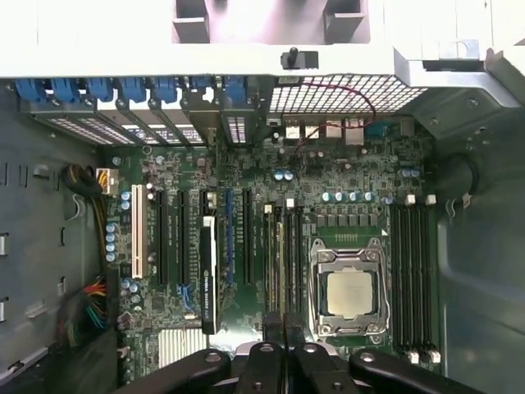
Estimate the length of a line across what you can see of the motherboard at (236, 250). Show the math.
Real size ≈ 31.5 cm
Opposite edges: (108, 254), (435, 244)
Size in pixels = √((435 − 108)² + (254 − 244)²) = 327 px
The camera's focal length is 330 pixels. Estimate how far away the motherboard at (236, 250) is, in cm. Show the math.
Distance from the camera = focal length × real size / size in pixels = 330 × 31.5 / 327 = 31.8 cm
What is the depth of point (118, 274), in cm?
30.3
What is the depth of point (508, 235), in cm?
23.4
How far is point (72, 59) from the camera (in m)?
0.16
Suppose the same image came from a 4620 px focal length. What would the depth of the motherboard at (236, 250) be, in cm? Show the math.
Distance from the camera = focal length × real size / size in pixels = 4620 × 31.5 / 327 = 445.0 cm
